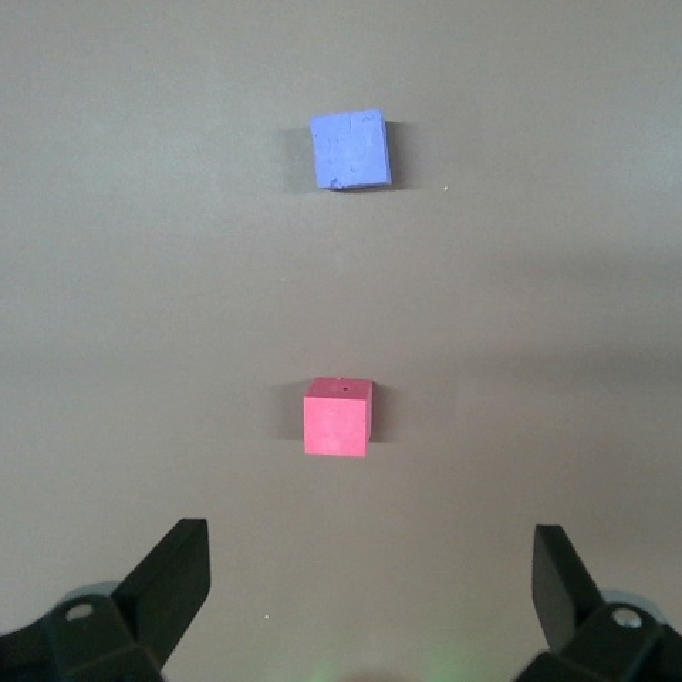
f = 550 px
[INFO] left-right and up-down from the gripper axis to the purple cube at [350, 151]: Left 0.038 m, up 0.201 m.
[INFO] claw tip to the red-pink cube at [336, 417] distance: 0.367 m.
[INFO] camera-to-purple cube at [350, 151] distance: 0.466 m.
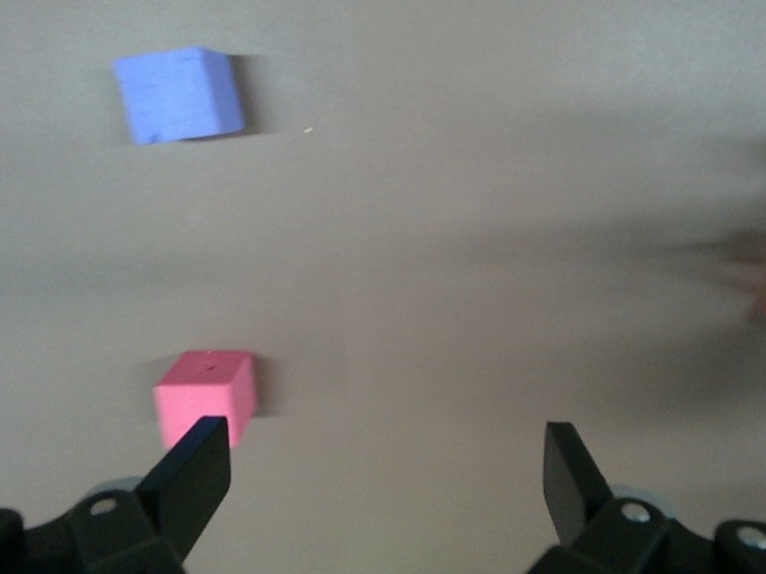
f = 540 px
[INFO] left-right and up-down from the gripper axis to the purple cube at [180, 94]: Left 0.156 m, up 0.150 m.
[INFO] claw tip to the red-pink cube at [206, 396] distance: 0.319 m.
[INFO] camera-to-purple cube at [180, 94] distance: 0.366 m.
